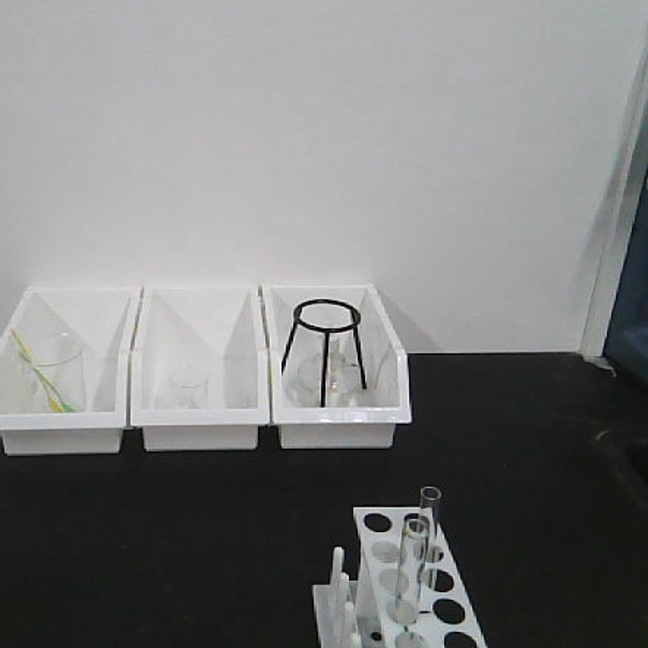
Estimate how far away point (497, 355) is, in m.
1.039
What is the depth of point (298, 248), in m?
0.962
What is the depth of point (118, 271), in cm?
96.8
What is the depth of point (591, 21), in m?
0.860
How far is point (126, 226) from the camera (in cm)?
94.1
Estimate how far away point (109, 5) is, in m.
0.834
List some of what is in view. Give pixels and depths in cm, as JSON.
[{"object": "yellow green stirring rod", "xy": [56, 403], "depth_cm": 90.5}, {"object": "glass beaker left bin", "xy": [47, 364], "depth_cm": 98.4}, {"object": "small glass beaker", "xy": [185, 392], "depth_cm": 91.9}]
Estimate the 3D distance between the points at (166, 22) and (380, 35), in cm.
25.4
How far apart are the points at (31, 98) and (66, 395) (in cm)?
37.0
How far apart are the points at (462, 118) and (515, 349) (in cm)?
35.1
